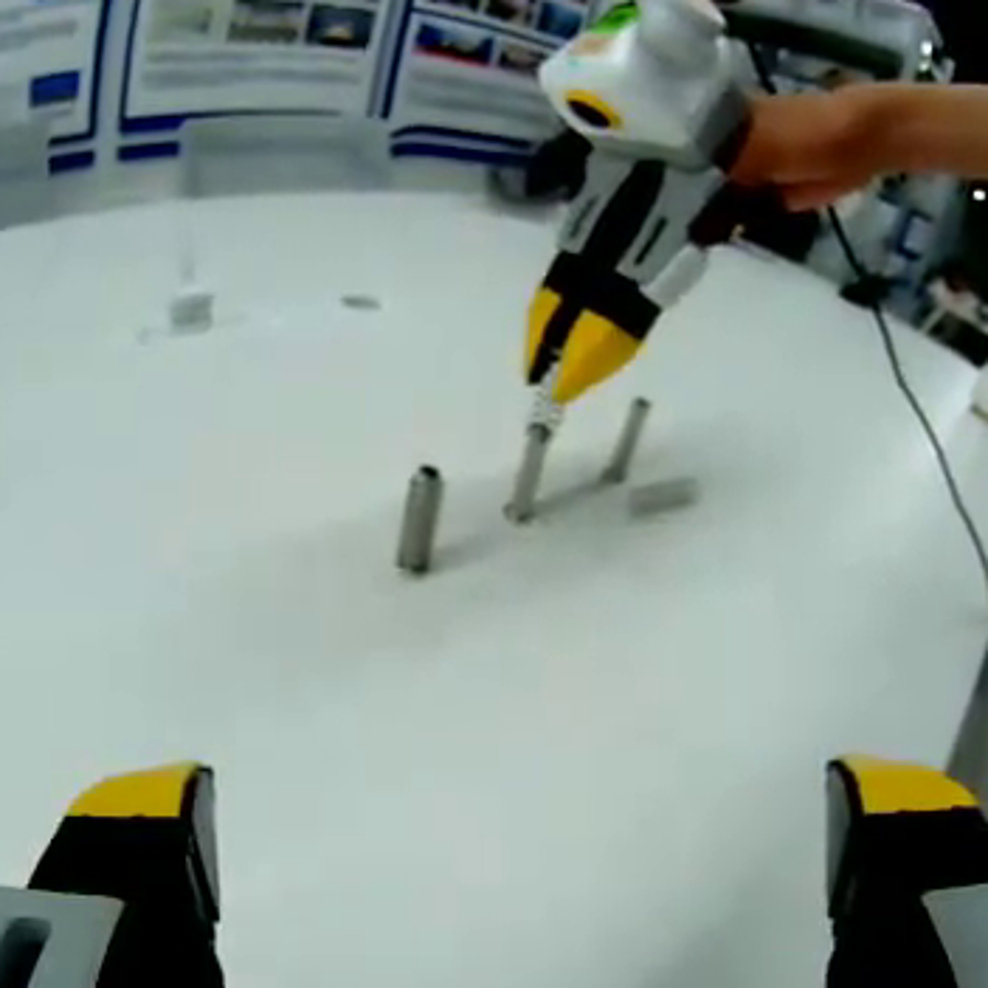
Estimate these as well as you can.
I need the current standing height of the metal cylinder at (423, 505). 0.054 m
